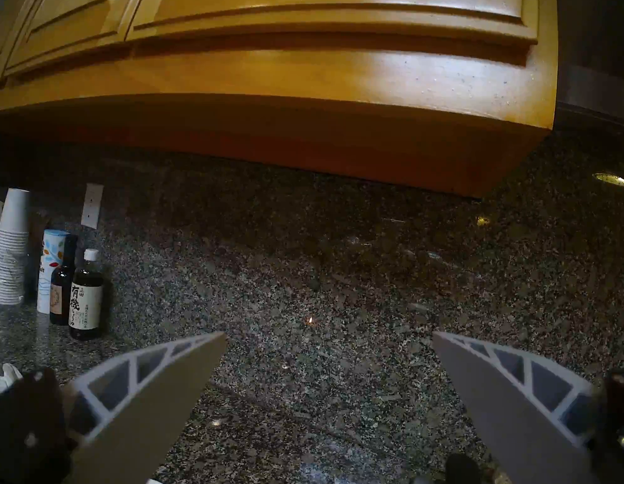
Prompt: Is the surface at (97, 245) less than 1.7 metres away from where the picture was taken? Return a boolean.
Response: true

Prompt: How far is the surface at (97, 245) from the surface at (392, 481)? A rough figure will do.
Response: approximately 82 centimetres

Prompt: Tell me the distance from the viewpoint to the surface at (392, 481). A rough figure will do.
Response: approximately 42 centimetres

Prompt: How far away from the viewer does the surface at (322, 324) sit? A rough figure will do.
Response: approximately 53 centimetres

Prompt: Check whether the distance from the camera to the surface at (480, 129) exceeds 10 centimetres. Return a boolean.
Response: true

